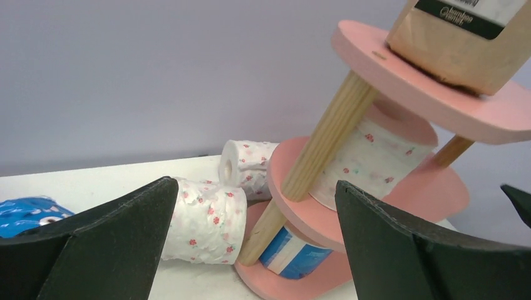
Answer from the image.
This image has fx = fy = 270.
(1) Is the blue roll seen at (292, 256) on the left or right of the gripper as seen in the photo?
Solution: Right.
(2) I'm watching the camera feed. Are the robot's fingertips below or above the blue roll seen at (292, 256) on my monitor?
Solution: Above.
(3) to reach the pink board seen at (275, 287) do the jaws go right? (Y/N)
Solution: Y.
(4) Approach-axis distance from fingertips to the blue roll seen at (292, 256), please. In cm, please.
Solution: 4.4 cm.
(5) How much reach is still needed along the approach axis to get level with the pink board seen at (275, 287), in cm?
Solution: 1.5 cm.
